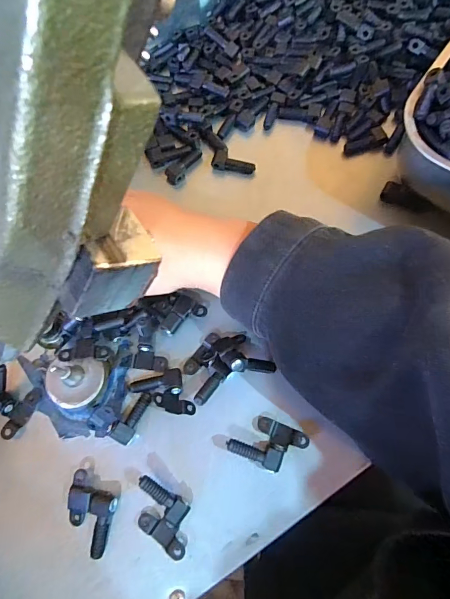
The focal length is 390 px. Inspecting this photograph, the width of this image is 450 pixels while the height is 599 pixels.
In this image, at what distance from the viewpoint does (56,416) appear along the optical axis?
27.3 centimetres

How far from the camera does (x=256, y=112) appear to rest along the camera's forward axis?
0.338 meters

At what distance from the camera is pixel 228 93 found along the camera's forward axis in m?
0.338

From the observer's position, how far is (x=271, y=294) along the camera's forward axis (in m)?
0.224

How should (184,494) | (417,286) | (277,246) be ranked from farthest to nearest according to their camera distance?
(184,494), (277,246), (417,286)

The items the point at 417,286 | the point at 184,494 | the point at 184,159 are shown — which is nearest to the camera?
the point at 417,286

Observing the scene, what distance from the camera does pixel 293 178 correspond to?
0.320m

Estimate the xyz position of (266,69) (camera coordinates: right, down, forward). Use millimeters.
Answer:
(37, -205, 350)

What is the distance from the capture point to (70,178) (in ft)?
0.237

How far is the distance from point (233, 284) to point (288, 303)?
1.40 inches

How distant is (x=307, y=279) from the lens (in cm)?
21.9

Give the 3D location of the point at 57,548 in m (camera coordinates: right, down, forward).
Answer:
(-0.106, 0.158, 0.250)

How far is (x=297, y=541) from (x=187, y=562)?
0.138m

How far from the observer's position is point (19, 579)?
0.245 metres

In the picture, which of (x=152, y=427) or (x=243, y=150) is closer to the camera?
(x=152, y=427)

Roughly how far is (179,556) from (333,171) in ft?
0.983

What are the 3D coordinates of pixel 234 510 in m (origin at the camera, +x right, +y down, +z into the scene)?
(0.006, 0.134, 0.250)

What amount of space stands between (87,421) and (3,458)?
6.3cm

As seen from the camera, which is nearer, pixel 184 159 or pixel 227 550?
pixel 227 550

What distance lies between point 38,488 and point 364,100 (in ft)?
1.265

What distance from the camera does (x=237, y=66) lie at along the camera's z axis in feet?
1.151

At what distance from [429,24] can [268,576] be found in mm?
498

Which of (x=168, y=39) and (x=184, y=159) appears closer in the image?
(x=184, y=159)
